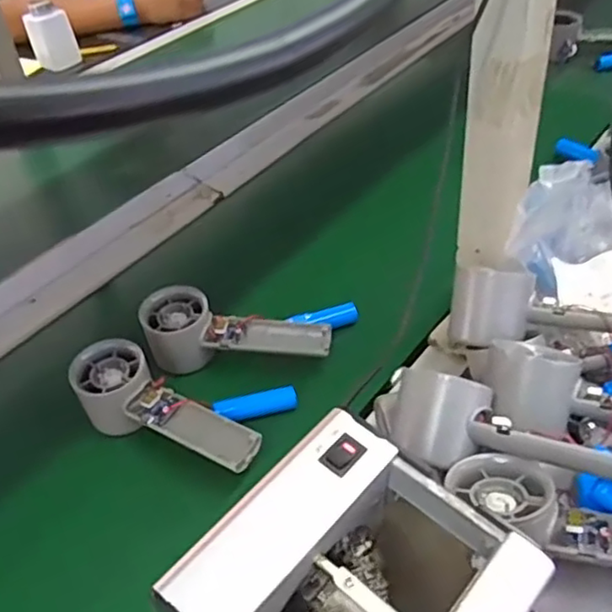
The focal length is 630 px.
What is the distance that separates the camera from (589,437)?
429 millimetres

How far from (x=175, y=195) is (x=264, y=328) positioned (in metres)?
0.256

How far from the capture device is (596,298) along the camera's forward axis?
0.501 m

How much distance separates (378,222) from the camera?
25.30 inches

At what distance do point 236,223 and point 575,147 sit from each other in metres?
0.392

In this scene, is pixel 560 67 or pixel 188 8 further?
pixel 188 8

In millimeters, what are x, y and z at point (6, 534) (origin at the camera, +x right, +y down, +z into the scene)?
(-228, 173, 482)

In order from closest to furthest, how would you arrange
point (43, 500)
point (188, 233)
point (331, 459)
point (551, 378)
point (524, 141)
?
point (331, 459) < point (551, 378) < point (524, 141) < point (43, 500) < point (188, 233)

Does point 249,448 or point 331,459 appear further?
point 249,448

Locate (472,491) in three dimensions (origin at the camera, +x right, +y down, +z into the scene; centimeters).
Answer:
(9.3, 10.4, 35.5)

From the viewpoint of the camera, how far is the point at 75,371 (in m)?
0.488

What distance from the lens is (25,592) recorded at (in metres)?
0.464

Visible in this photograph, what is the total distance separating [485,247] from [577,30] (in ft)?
1.864

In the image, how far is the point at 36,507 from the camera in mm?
496

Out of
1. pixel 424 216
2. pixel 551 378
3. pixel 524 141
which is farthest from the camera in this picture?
pixel 424 216

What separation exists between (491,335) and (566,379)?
75 mm

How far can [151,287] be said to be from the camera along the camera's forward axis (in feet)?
2.106

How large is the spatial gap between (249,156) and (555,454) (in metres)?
0.538

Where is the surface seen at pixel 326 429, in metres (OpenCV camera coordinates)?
(0.010, 0.062, 0.319)

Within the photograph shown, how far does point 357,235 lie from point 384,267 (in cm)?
5.3

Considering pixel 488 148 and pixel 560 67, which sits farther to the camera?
pixel 560 67

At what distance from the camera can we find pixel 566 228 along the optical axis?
51.3 cm

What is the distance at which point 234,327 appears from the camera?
0.543 metres
